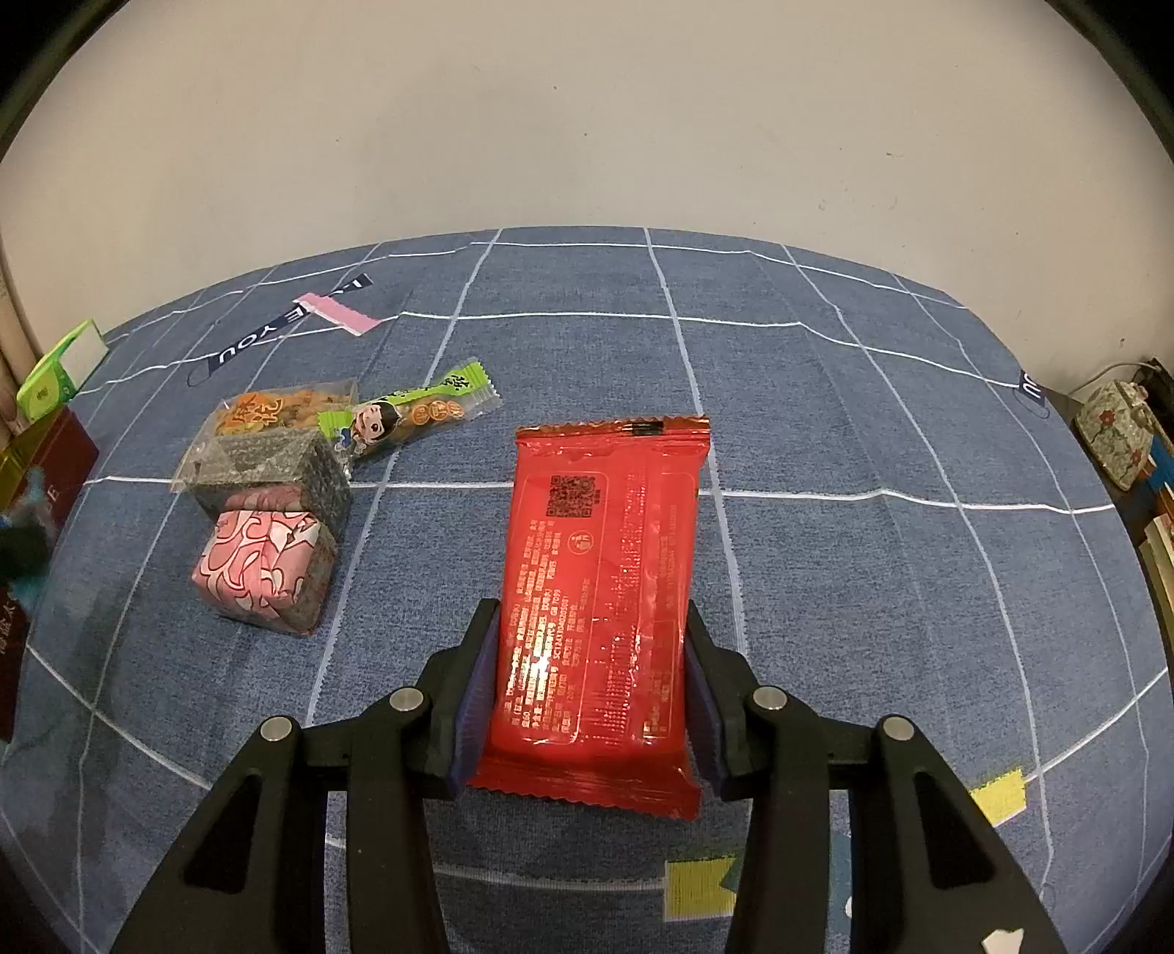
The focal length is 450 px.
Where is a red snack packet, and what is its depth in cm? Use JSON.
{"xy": [588, 713], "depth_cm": 9.4}
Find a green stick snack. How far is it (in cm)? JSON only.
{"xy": [401, 415], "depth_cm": 16.7}
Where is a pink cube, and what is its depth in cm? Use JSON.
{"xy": [263, 568], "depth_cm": 11.0}
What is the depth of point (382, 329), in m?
0.23
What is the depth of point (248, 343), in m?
0.24
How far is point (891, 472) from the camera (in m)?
0.17
